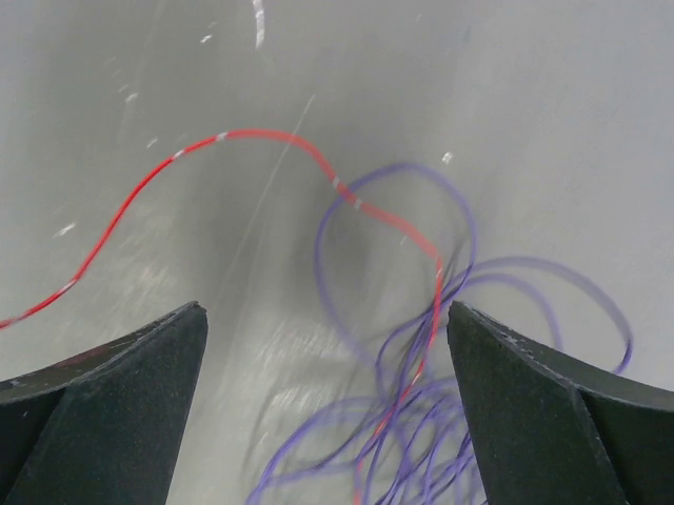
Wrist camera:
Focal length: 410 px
What's the camera's distance to the spot at (184,321)? [millimeters] No need to be exact.
125 mm
What's the camera's distance to the spot at (474,312)? [millimeters] No need to be exact.
133 mm
What's the camera's distance to the spot at (493,305)? [millimeters] No need to be exact.
235 mm
